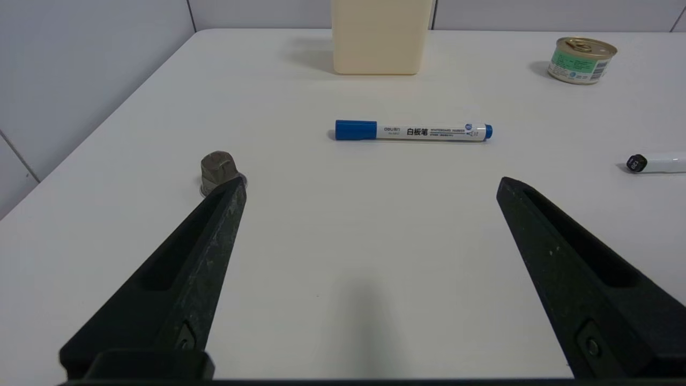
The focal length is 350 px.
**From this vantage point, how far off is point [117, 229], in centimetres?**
23.9 centimetres.

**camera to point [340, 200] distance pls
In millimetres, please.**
261 millimetres.

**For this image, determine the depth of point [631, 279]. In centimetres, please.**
7.7 centimetres.

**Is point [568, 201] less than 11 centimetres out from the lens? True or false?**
False.

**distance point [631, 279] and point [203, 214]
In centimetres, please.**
10.9 centimetres.

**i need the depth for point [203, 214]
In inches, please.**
3.9 inches.

